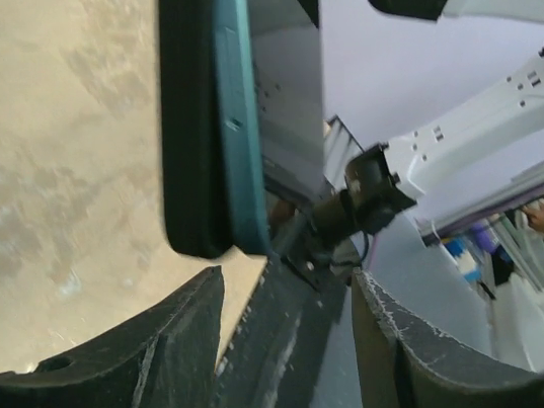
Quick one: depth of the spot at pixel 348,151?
The camera is 798 mm from the spot at pixel 348,151.
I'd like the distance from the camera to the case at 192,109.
93 mm.
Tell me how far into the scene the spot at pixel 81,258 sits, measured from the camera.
About 352 mm from the camera.
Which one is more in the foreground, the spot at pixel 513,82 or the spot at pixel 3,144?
Looks like the spot at pixel 3,144.
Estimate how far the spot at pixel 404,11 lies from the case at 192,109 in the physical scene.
About 241 mm apart.
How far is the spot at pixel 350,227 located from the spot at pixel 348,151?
About 275 mm.
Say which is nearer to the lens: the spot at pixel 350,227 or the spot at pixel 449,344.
The spot at pixel 449,344 is closer to the camera.
